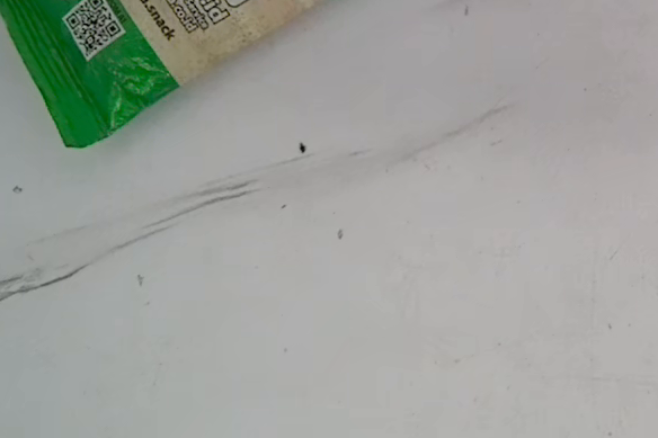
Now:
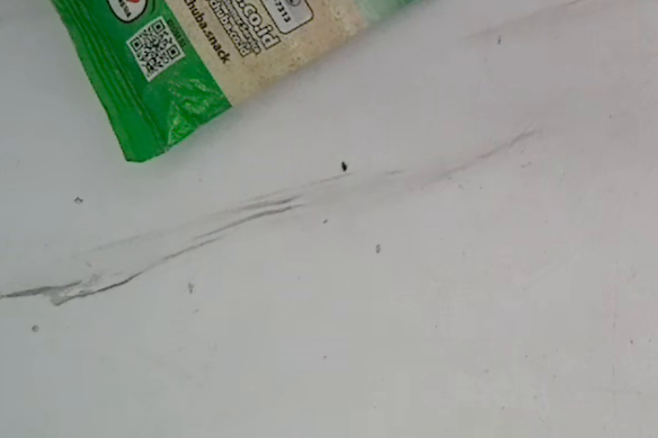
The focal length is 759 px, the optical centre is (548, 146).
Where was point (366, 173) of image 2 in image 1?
[326, 155]
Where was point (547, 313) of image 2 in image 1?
[520, 298]
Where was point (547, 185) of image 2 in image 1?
[518, 163]
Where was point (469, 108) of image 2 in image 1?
[435, 83]
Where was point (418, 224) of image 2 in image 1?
[383, 207]
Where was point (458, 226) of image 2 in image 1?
[424, 209]
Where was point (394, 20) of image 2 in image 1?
out of view
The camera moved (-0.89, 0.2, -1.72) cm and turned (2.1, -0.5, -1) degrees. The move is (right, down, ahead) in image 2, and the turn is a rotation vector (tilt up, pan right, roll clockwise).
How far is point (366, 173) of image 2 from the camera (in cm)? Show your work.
Same point in image 1: (326, 155)
Lens distortion: small
Without the rotation = (326, 155) rotated by (-2.1, 0.5, 1) degrees = (333, 179)
Parallax in x = 333 - 366 = -33 px
Pixels from centre = 333 - 548 = -215 px
Depth = (focal length · move right - pixels from centre · move ahead) / parallax = (759 · (-0.89) - (-215) · (-1.72)) / (-33) = (-675.51 - 369.8) / (-33) = -1045.31 / (-33) = 31.7 cm
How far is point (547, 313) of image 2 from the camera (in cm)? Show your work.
Same point in image 1: (520, 298)
Lens distortion: small, but non-square pixels can throw off triangulation
Depth ≈ 30.6 cm
